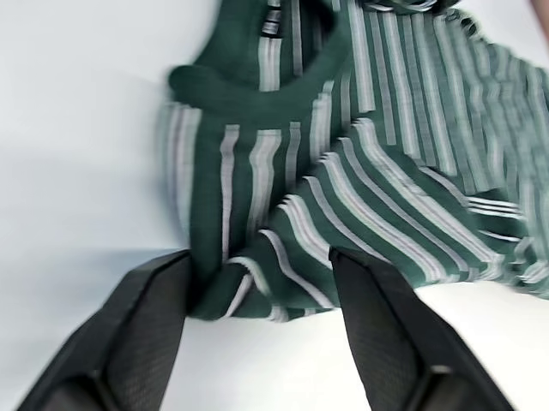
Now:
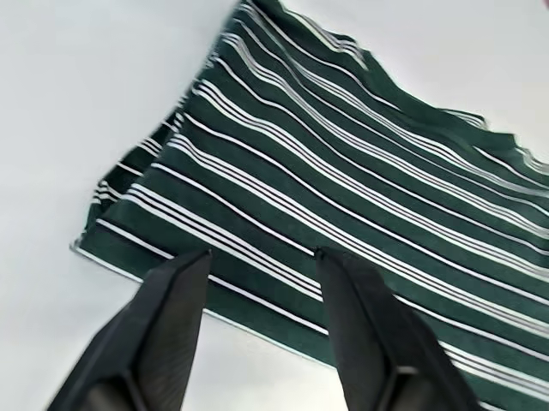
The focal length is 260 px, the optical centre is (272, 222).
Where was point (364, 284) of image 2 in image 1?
on the gripper
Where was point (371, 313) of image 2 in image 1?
on the gripper
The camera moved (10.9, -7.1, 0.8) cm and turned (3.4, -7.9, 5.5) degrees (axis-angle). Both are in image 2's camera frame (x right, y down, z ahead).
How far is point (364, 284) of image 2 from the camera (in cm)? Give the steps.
In image 1: it moves with the camera, so can't triangulate
Depth by eye ≈ 6.8 cm
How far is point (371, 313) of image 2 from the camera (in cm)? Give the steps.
In image 1: it moves with the camera, so can't triangulate
Depth by eye ≈ 6.0 cm
